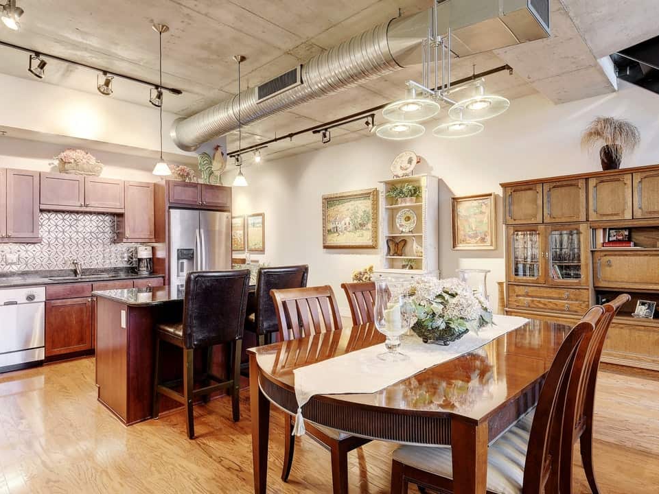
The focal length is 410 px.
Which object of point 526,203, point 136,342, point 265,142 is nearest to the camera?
point 136,342

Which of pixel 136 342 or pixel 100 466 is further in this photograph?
pixel 136 342

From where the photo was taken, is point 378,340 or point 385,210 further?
point 385,210

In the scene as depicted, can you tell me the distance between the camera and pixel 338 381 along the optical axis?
1399mm

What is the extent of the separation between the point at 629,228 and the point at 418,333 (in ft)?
11.2

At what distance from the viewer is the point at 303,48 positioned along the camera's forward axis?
383cm

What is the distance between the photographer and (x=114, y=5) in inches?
124

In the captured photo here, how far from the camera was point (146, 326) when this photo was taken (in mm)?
2986

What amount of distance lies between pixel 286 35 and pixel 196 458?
3340 millimetres

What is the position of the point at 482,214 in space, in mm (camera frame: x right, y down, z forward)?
(1915, -408, 5151)

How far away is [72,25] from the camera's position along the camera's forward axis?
3.44 metres

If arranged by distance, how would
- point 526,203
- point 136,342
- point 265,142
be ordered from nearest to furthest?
point 136,342 → point 526,203 → point 265,142

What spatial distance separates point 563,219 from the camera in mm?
4172

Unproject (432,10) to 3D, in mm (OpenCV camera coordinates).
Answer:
(682, -1571, 2729)

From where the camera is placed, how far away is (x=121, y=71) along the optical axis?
4348 mm

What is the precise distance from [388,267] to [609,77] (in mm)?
3300

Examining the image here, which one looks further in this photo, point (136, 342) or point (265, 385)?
point (136, 342)

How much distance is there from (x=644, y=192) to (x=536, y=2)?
235 cm

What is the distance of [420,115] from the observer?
2541 mm

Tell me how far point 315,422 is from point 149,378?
214 cm

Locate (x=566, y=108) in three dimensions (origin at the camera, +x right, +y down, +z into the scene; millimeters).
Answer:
(2607, -1520, 4520)

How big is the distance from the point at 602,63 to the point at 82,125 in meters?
5.51

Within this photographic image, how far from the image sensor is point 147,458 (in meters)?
2.42
